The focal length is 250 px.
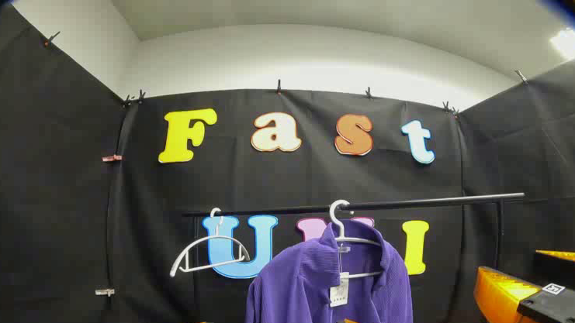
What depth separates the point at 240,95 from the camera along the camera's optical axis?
4.138 ft

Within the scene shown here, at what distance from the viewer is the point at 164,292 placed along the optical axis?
900mm

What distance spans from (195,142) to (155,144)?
8.40 inches

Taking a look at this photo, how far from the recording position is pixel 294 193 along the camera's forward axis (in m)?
1.091

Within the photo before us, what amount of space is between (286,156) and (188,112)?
1.861 ft

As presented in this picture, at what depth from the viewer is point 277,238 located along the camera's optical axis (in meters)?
1.011

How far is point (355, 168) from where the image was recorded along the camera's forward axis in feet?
3.803

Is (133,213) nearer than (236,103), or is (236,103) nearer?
(133,213)

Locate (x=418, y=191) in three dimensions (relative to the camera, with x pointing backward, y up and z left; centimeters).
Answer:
(-112.0, -14.4, -66.3)

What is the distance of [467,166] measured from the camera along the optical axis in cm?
114.0

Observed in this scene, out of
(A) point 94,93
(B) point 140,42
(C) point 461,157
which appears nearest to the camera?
(A) point 94,93

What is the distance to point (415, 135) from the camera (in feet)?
4.029

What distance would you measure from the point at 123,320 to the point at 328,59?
2.317 meters

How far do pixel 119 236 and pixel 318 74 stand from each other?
1678 millimetres

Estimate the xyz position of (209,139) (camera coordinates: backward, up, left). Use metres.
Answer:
(-1.151, 0.132, 0.368)

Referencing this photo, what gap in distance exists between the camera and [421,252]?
102.4 centimetres

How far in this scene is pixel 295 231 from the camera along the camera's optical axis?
1.025m

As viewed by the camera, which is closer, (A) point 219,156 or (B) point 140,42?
(A) point 219,156

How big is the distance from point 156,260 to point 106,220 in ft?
1.115

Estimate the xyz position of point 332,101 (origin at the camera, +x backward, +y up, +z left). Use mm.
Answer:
(-1280, 368, -238)

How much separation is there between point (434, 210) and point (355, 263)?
2.722 ft

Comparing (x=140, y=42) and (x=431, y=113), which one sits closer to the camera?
(x=431, y=113)

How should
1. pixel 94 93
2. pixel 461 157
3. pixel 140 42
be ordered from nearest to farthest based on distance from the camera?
pixel 94 93
pixel 461 157
pixel 140 42
